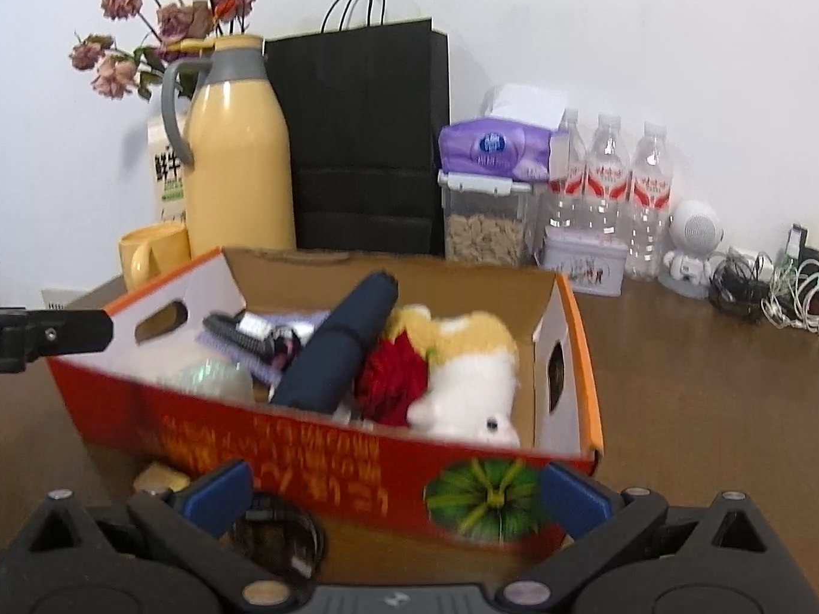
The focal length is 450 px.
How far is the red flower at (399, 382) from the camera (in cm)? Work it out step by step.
Real span ~ 3.6 cm
Edge pixels: (365, 365), (423, 394)
Span in pixels = sqrt((423 - 365)**2 + (394 - 365)**2) = 65 px
Depth = focal length * real span / span in pixels = 450 * 3.6 / 65 = 24.9 cm
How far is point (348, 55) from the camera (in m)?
0.472
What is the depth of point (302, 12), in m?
0.537
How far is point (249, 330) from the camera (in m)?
0.300
